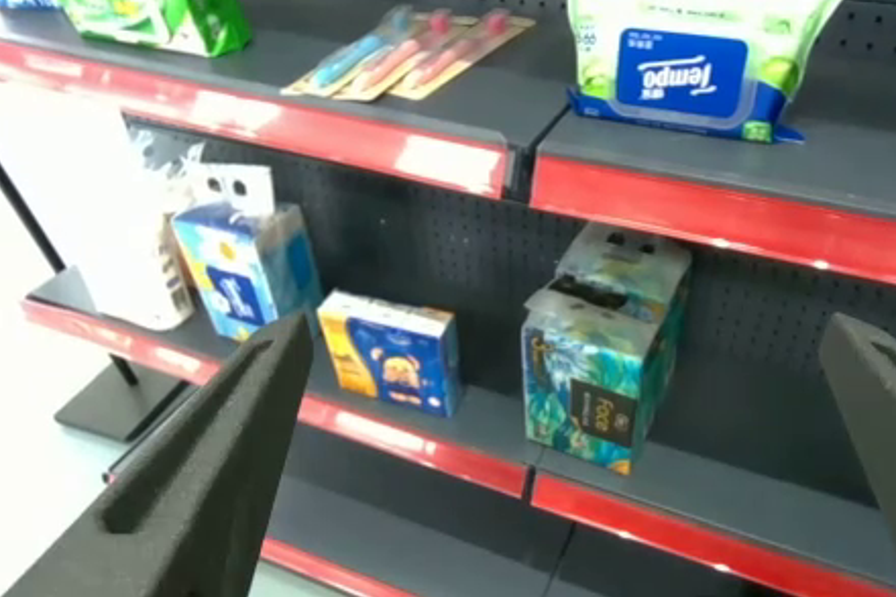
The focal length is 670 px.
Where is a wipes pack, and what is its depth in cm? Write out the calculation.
Location: (691, 49)
Edges: (579, 64), (805, 64)
Apparent size = 805 - 579 = 226 px
Physical size ≈ 16.4 cm
Depth = focal length × physical size / apparent size = 670 × 16.4 / 226 = 48.6 cm
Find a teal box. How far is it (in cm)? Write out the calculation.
Location: (247, 251)
Edges: (196, 285), (313, 255)
Apparent size = √((313 - 196)² + (285 - 255)²) = 121 px
Physical size ≈ 14.7 cm
Depth = focal length × physical size / apparent size = 670 × 14.7 / 121 = 81.4 cm
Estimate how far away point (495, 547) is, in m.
1.052
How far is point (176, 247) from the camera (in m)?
0.853
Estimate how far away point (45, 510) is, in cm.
116.8
